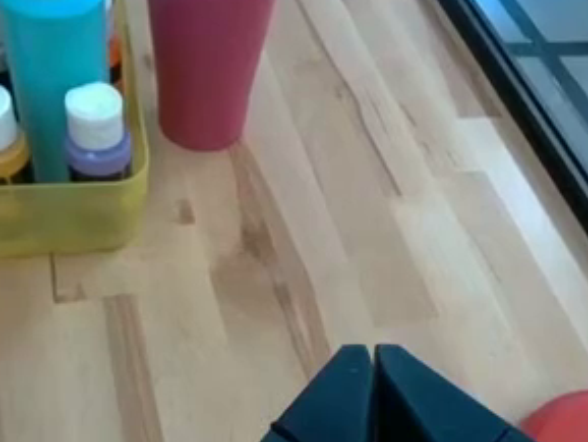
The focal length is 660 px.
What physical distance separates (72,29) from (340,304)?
0.207 m

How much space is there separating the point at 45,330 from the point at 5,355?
2.3 cm

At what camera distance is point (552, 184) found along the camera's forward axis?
0.494 m

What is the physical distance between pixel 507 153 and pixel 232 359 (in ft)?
0.904

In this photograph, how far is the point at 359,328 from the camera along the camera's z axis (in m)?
0.389

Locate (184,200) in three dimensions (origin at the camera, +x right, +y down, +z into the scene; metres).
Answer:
(-0.069, -0.012, 0.427)

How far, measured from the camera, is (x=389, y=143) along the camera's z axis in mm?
493

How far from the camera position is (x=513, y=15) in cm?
223.7

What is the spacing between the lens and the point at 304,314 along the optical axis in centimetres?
38.9

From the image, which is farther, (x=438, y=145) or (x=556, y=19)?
(x=556, y=19)

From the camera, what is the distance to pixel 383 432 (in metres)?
0.091

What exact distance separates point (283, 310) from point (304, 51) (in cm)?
24.2

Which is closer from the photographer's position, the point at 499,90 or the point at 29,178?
the point at 29,178

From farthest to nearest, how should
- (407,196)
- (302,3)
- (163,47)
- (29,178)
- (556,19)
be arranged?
(556,19), (302,3), (407,196), (163,47), (29,178)

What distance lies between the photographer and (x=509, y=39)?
7.036 feet

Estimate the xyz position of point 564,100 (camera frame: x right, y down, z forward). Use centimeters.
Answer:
(82.1, -36.2, 199.8)

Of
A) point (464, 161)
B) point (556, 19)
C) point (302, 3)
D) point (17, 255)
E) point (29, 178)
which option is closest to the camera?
point (29, 178)

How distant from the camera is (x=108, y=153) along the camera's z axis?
1.116ft

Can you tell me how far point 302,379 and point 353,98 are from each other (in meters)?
0.242

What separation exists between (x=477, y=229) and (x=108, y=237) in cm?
24.2

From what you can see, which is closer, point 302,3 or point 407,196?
point 407,196

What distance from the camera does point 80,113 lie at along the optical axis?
1.054ft

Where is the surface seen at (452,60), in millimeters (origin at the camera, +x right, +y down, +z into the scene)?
(136, -137, 571)
